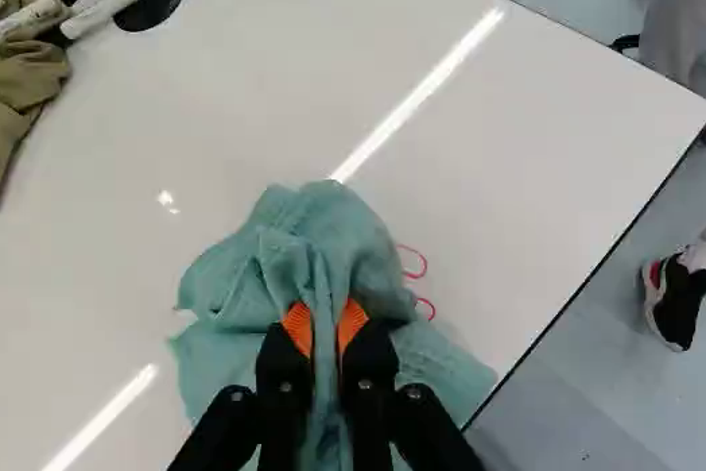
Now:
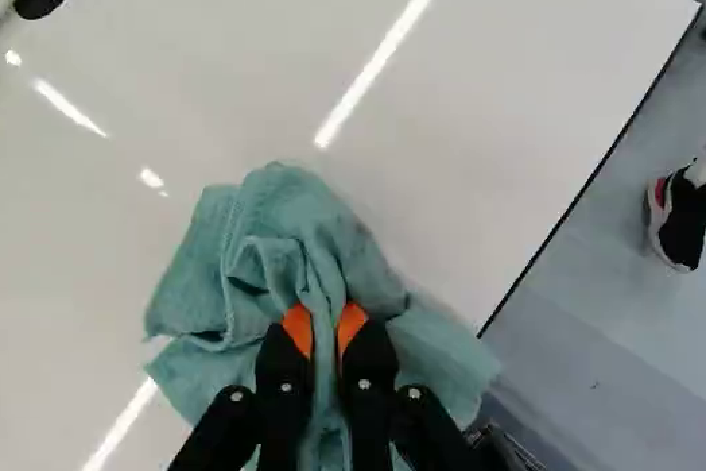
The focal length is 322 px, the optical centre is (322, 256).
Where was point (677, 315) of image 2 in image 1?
[667, 395]
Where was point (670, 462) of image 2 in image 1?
out of view
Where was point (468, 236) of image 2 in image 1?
[513, 271]
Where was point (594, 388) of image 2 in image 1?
[585, 461]
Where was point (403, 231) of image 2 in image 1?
[455, 259]
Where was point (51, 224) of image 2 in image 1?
[116, 211]
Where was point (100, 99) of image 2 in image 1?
[184, 108]
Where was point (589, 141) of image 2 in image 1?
[622, 204]
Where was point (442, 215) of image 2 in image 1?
[491, 250]
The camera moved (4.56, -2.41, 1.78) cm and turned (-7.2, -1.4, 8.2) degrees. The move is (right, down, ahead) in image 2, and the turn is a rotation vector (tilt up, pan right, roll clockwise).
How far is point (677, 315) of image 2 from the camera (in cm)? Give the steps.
Same point in image 1: (667, 395)
Lens distortion: too large to triangulate
Depth by eye ≈ 79.6 cm
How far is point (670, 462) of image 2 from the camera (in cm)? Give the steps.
Same point in image 1: out of view, so can't triangulate
Depth by eye ≈ 76.7 cm
